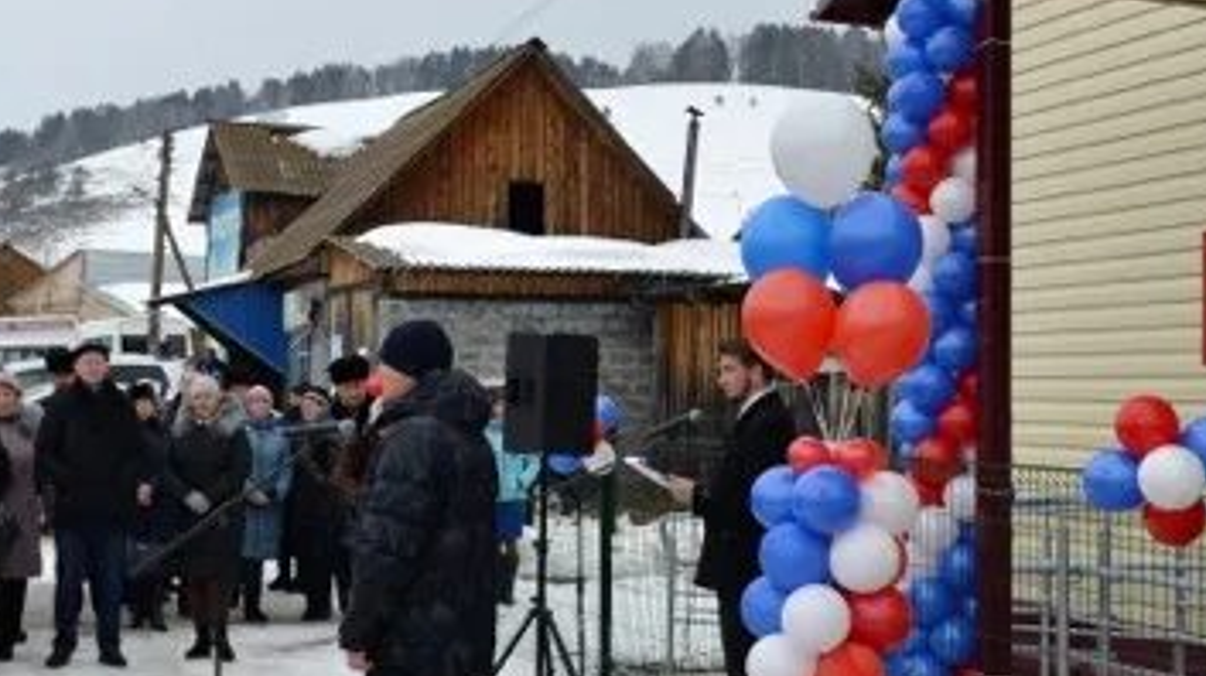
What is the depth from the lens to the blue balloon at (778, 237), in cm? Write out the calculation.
Edge pixels: (738, 235), (830, 235)
Real size across the line of sight ≈ 27.1 cm
Size in pixels = 830 − 738 = 92 px
Focal length ≈ 1900 px
Depth = focal length × real size / size in pixels = 1900 × 27.1 / 92 = 559.7 cm
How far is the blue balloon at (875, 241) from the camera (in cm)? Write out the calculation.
Edge pixels: (873, 191), (873, 283)
Real size across the line of sight ≈ 27.0 cm
Size in pixels = 283 − 191 = 92 px
Depth = focal length × real size / size in pixels = 1900 × 27.0 / 92 = 557.6 cm
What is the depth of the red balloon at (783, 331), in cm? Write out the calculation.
Edge pixels: (788, 269), (788, 379)
Real size across the line of sight ≈ 31.8 cm
Size in pixels = 379 − 269 = 110 px
Depth = focal length × real size / size in pixels = 1900 × 31.8 / 110 = 549.3 cm
